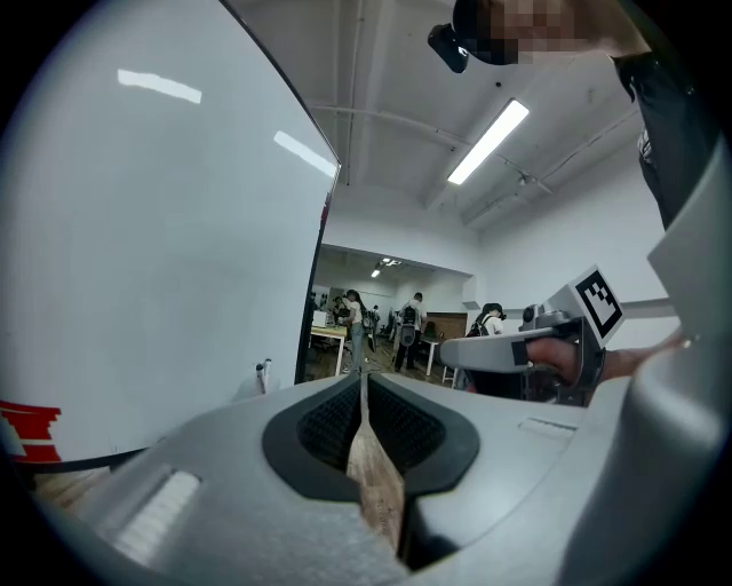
### I want to know how far the spot at pixel (252, 191) is from the camera. In m, please.
roughly 0.31 meters

### How much farther from the viewer is the spot at pixel (518, 219) than the spot at pixel (479, 150) in m?
roughly 0.95 meters

### What is the true 3D distance from the spot at pixel (372, 190) to the spot at pixel (518, 219) in m?
roughly 2.62 meters

### Estimate the camera's range to the spot at pixel (381, 383). In m, please.
roughly 0.09 meters

### For this image, determine the depth of the spot at pixel (456, 185). In m, please.
roughly 2.40 meters

### Check whether the distance from the camera to the spot at pixel (372, 190) is below 6 meters. Write 1 for yes and 0 for no.
1

### how far the spot at pixel (479, 150) from the spot at pixel (381, 383)
In m, please.
roughly 2.18 meters

